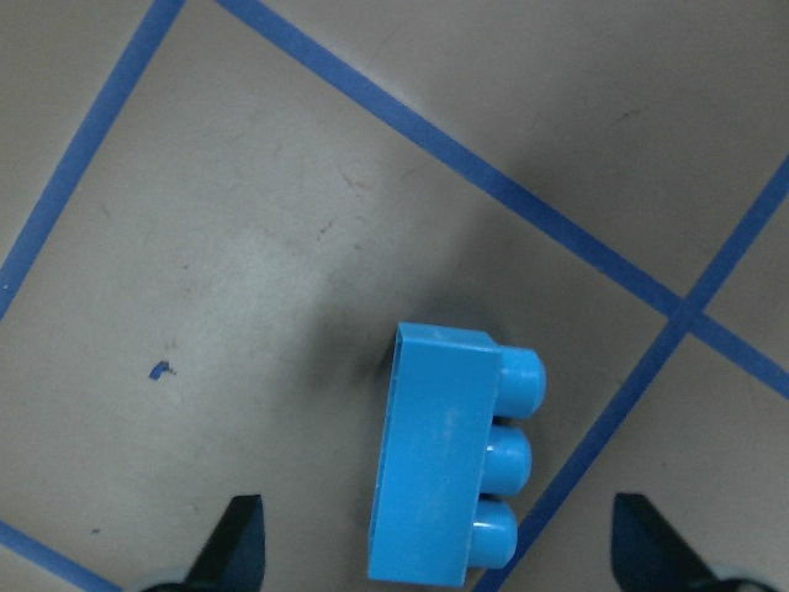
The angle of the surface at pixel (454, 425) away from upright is 90 degrees.
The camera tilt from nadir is 9 degrees.
